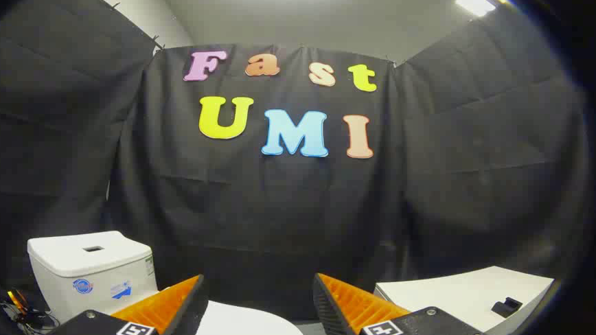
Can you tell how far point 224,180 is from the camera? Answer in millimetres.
1107
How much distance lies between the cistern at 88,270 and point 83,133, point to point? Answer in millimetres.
946
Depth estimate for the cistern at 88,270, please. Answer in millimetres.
278
